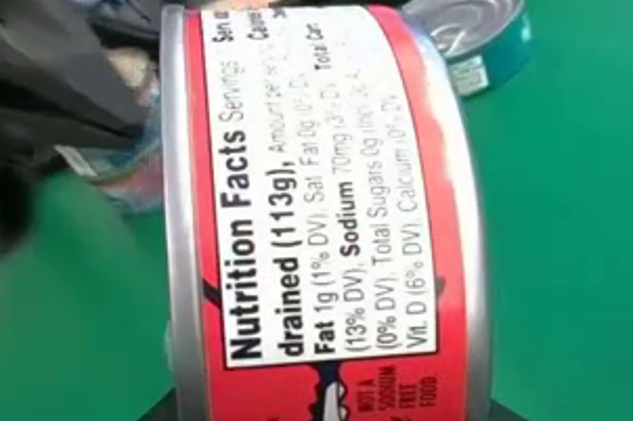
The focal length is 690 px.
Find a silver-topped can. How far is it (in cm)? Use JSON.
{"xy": [466, 11], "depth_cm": 41.4}
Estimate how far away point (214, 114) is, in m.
0.07
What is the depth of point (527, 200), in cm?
34.0
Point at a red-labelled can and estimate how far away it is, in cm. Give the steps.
Position in the image: (332, 334)
Opposite edges: (173, 291), (486, 278)
Span in the image = sqrt((486 - 173)^2 + (291 - 278)^2) = 313 px
True span: about 3.4 cm
Depth = focal length * true span / span in the image = 690 * 3.4 / 313 = 7.5 cm
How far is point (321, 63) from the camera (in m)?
0.08
